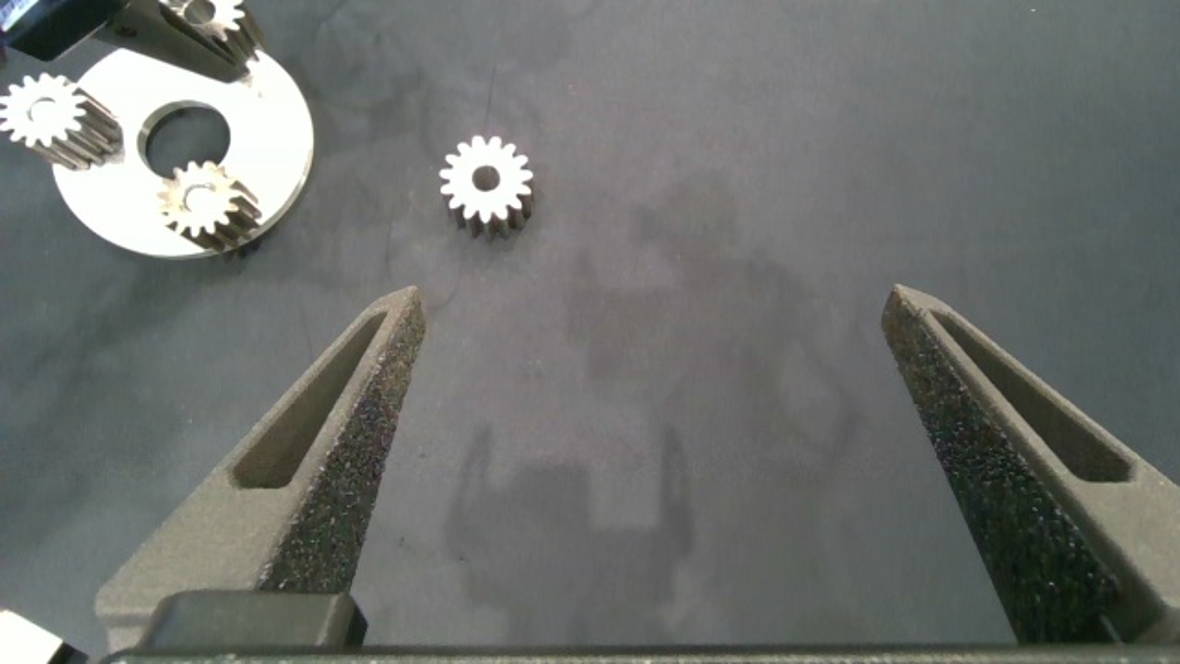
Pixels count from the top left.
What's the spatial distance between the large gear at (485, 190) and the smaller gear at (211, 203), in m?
0.142 m
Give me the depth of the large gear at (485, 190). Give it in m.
0.347 m
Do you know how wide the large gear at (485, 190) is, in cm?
4.7 cm
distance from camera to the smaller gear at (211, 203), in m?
0.308 m
